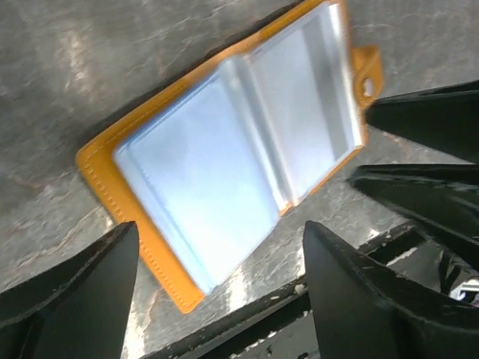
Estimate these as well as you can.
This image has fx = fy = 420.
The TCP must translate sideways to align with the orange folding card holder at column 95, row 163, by 1.9 in to the left.
